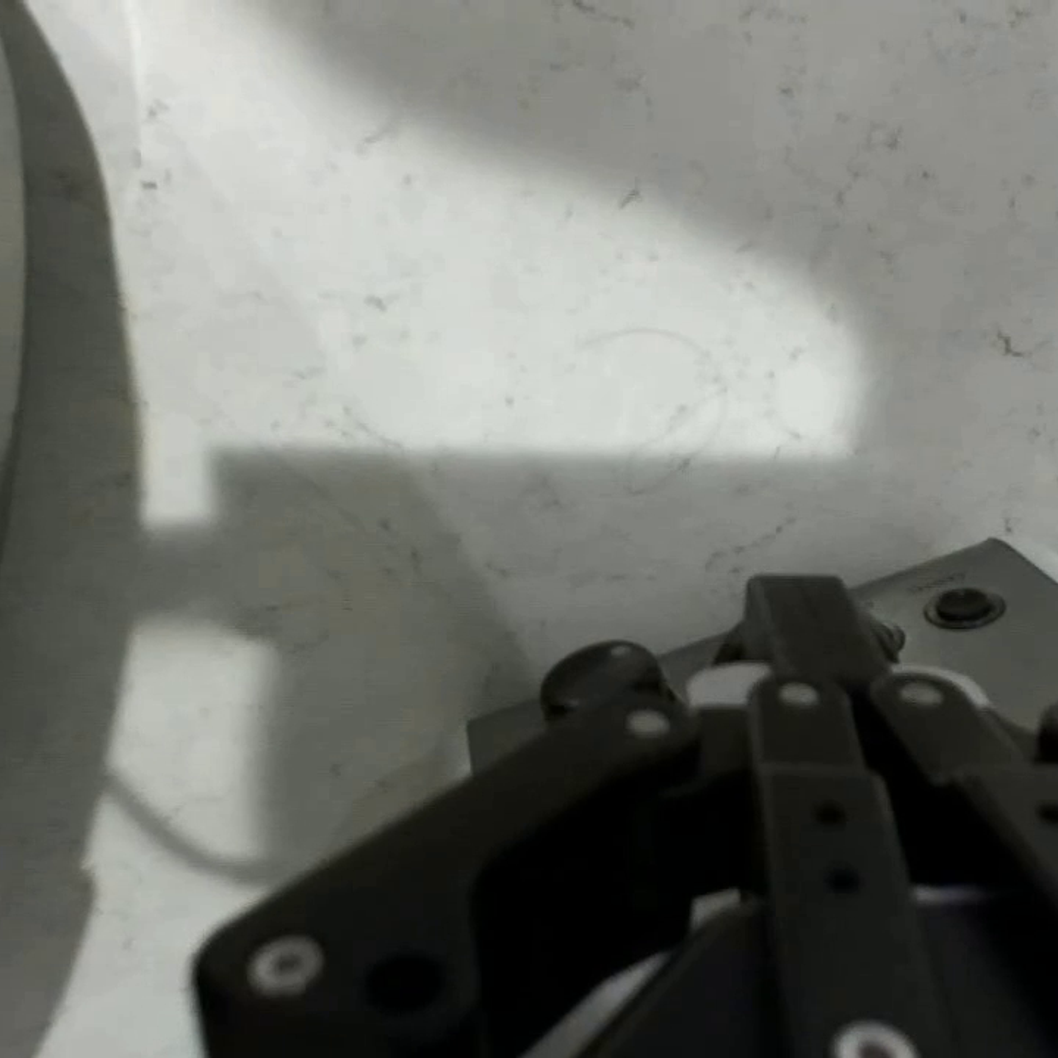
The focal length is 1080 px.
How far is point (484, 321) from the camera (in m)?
0.231
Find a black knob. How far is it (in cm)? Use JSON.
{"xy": [617, 663], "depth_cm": 21.3}
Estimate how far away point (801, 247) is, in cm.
23.8
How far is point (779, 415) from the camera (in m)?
0.253
